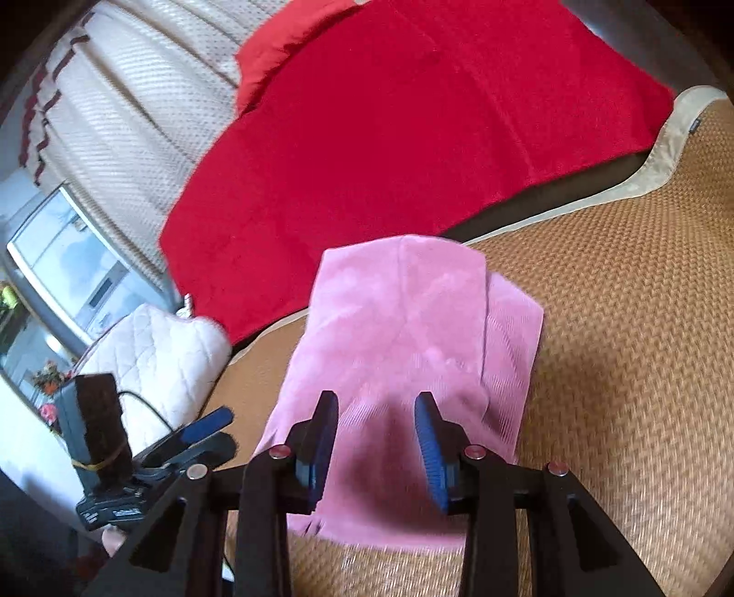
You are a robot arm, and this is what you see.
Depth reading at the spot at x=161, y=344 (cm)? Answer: 70.6 cm
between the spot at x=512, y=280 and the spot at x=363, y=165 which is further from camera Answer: The spot at x=363, y=165
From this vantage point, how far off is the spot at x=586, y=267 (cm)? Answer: 22.7 cm
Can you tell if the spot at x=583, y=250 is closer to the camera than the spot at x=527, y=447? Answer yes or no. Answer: No
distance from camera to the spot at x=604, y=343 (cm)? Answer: 16.7 cm
